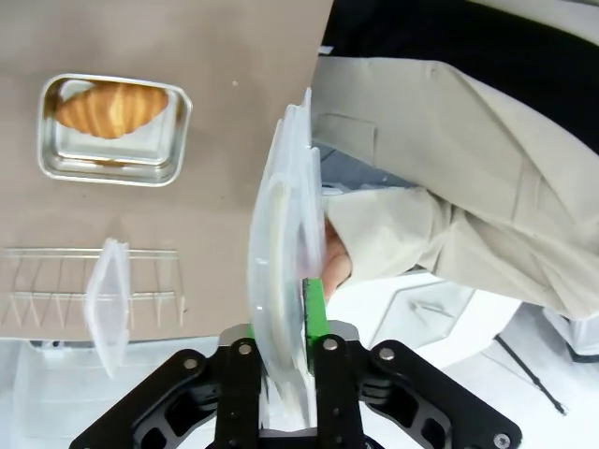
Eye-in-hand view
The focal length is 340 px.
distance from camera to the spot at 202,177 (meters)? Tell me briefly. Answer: Estimated at 0.465m.
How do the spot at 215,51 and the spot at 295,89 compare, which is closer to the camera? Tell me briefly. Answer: The spot at 215,51, it seems.
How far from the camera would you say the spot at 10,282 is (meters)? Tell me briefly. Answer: Its depth is about 0.411m.
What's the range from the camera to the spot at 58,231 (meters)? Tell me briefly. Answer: Roughly 0.413m.
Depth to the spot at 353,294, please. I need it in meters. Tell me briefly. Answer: Roughly 0.763m.
